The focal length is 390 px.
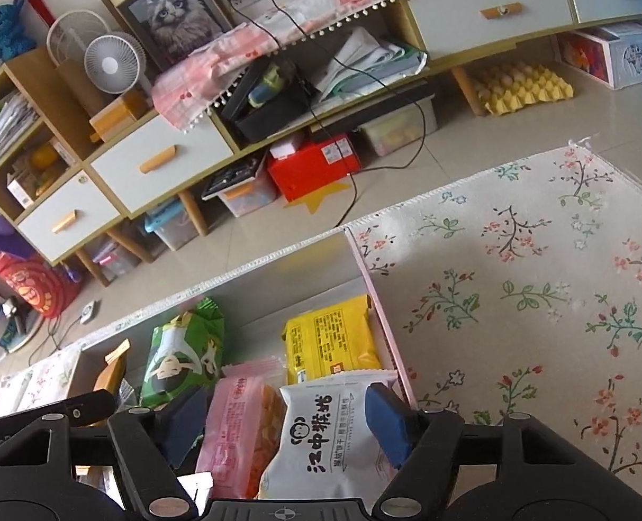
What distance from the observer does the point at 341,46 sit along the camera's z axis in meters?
0.91

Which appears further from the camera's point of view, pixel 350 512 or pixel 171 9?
pixel 171 9

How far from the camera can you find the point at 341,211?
93.4 cm

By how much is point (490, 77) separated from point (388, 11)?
14.70 inches

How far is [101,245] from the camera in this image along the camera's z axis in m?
1.16

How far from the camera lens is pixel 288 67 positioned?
87.4cm

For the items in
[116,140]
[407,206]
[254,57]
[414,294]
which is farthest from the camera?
[116,140]

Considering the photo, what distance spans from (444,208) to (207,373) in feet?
0.70

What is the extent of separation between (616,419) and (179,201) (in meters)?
1.13

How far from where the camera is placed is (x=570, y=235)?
0.23m

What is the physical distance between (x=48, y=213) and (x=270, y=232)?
27.49 inches

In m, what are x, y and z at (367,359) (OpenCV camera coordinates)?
(0.025, 0.053, 0.206)

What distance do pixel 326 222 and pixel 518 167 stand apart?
65.1 centimetres

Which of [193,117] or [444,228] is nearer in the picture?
[444,228]

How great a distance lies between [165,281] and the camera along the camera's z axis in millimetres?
1078

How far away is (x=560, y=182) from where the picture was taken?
0.865ft

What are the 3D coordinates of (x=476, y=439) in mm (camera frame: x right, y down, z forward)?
(36, 40, 79)

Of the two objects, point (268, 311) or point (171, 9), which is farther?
point (171, 9)

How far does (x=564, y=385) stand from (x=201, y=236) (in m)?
1.11

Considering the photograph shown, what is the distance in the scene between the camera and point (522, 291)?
8.57 inches

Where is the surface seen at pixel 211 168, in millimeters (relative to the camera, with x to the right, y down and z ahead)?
(-283, -244, 992)

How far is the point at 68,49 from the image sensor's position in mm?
885

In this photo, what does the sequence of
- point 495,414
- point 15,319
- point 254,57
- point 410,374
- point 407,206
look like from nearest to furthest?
point 495,414, point 410,374, point 407,206, point 254,57, point 15,319
